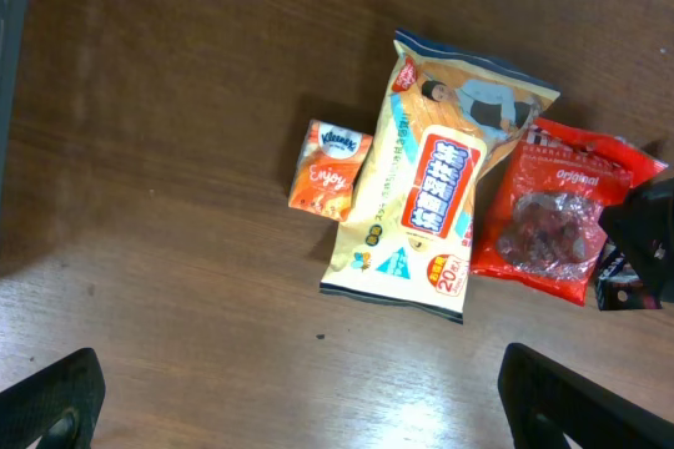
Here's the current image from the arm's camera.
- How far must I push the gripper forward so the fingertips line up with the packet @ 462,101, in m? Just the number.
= 0.263
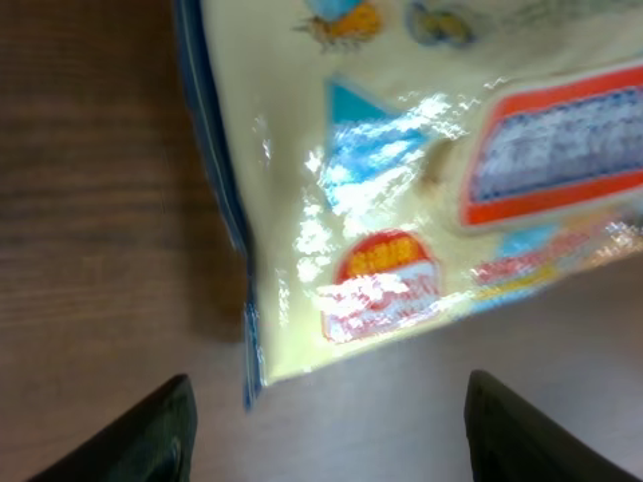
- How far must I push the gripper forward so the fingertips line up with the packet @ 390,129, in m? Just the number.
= 0.042
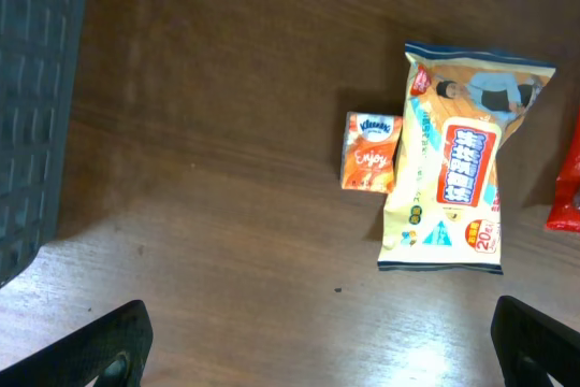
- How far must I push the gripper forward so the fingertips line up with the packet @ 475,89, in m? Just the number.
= 0.267
